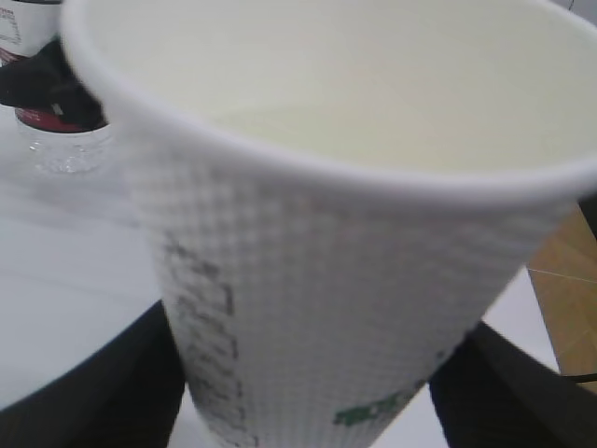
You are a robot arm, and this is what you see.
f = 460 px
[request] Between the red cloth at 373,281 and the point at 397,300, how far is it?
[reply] not in this picture
[request] Say how far the point at 441,293 is from the point at 234,283.
[reply] around 3.1 centimetres
